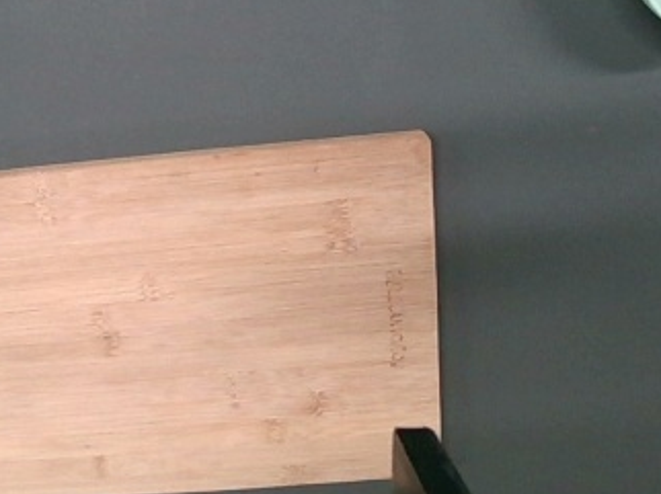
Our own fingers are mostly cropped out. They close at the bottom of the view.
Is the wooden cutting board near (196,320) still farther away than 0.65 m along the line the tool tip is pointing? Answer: nope
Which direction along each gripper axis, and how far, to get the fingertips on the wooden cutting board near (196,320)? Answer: left 0.002 m, down 0.059 m, forward 0.347 m
